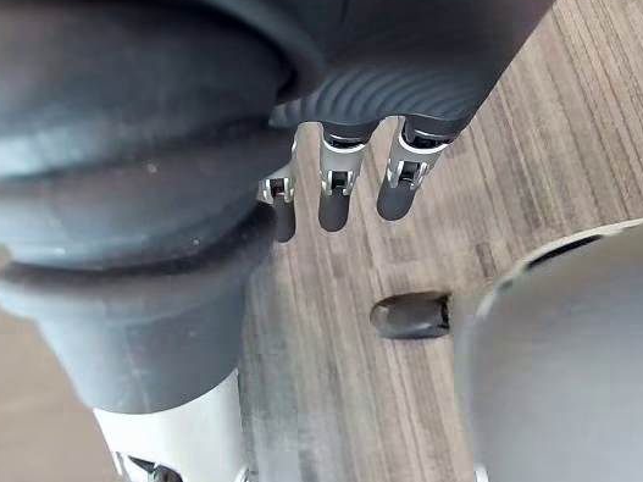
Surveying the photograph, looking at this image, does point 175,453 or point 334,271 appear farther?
point 334,271

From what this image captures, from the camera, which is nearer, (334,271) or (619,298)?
(619,298)

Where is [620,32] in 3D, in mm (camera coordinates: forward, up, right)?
(583, 307, 439)

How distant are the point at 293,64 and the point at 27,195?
4.0 centimetres

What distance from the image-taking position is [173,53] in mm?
41

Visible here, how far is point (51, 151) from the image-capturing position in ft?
0.13

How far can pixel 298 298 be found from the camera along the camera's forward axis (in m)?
0.65

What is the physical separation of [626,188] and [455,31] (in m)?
0.62

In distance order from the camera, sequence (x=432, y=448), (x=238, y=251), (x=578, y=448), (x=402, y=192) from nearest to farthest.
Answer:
(x=238, y=251) < (x=578, y=448) < (x=402, y=192) < (x=432, y=448)

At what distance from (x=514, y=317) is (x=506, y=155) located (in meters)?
0.53

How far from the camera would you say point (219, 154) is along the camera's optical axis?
50 mm

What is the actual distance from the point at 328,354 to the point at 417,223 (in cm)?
26.3

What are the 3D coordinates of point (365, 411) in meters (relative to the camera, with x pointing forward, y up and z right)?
(0.595, -0.277, 0.070)

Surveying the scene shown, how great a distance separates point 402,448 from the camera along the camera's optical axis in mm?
573

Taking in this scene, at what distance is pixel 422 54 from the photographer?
0.07 metres

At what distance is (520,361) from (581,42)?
0.66 m

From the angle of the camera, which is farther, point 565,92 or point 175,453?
point 565,92

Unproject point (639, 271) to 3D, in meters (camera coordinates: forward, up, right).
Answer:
(0.113, -0.009, 0.091)

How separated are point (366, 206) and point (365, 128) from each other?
51.4 centimetres

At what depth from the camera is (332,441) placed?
603mm

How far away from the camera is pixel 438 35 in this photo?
0.07 meters

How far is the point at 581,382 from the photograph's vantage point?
11.5 cm

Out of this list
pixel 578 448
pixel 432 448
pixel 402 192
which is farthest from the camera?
pixel 432 448
